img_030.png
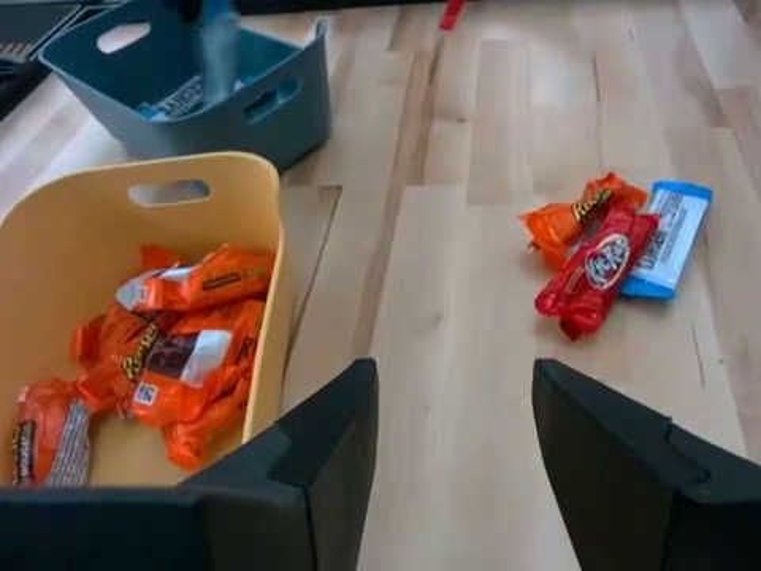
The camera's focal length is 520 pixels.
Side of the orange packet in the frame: left.
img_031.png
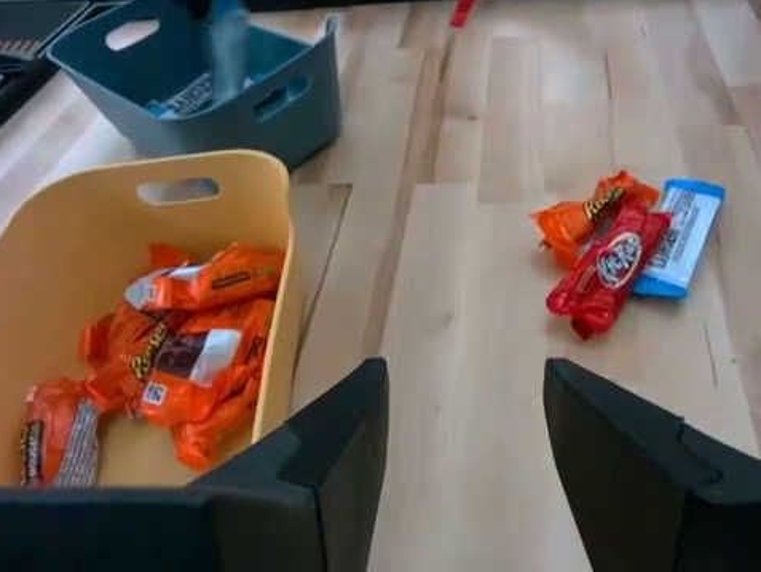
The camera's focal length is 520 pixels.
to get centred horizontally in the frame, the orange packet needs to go right.
